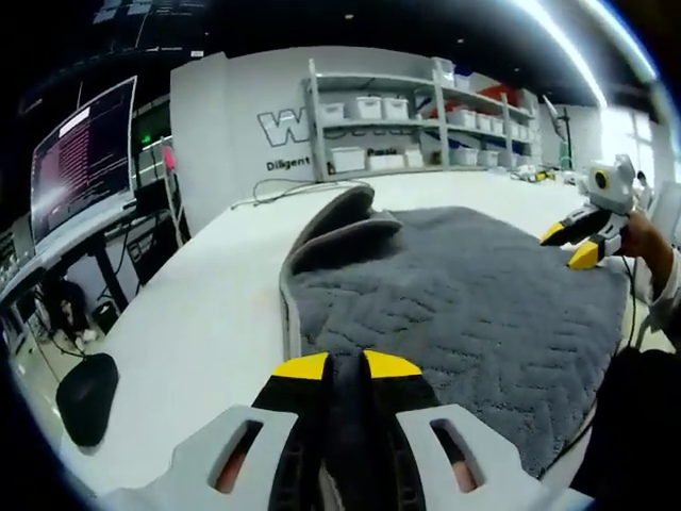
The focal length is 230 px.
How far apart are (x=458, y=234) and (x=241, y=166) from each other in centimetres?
274.4

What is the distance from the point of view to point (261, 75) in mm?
2021

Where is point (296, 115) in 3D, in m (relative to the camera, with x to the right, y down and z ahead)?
(-0.587, -1.697, 2.361)

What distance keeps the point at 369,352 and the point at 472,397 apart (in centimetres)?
5.9

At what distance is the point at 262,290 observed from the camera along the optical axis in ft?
0.733

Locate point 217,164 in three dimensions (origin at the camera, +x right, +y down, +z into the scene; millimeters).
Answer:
(-1440, -1017, 2141)

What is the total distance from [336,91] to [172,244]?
268.3cm

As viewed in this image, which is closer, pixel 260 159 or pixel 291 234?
pixel 291 234

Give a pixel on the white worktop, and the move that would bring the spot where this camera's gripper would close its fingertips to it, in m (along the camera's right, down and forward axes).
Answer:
(201, 308), offset (-0.146, 0.006, 0.073)

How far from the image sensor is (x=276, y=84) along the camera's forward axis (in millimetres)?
2134

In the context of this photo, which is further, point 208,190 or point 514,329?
point 208,190

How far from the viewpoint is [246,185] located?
249.1cm

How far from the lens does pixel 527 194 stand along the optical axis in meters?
0.558

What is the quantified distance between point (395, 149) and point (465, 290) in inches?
122.73

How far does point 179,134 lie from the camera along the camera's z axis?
1813mm

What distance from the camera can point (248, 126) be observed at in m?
2.237

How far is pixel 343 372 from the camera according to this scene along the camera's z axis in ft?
0.369

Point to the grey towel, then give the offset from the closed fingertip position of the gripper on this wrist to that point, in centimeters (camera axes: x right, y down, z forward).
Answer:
[458, 308], offset (8.2, -1.2, 1.7)

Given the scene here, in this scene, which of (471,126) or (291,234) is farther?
(471,126)
